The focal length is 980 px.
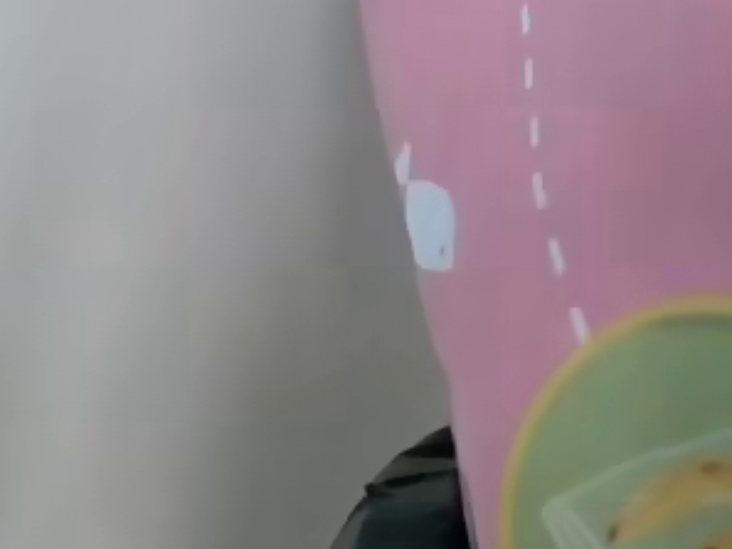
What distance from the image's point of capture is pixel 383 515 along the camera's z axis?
0.07 meters

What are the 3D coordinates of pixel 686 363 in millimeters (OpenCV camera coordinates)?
(19, 5, 56)

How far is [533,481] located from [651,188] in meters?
0.02

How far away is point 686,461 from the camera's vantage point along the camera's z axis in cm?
5.4

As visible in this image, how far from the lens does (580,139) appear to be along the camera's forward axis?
0.06 metres

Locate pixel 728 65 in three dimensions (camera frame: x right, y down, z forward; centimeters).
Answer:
(2.2, -1.3, 5.8)

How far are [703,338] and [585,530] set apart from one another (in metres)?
0.01

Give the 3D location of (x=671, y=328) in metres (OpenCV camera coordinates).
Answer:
(0.018, 0.003, 0.056)

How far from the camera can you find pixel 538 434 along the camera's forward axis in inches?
2.29

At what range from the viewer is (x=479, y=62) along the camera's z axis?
66mm

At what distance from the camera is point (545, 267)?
0.06 metres

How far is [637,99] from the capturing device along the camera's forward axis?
0.197 ft

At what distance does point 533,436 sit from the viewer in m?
0.06

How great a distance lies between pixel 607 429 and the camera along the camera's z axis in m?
0.06
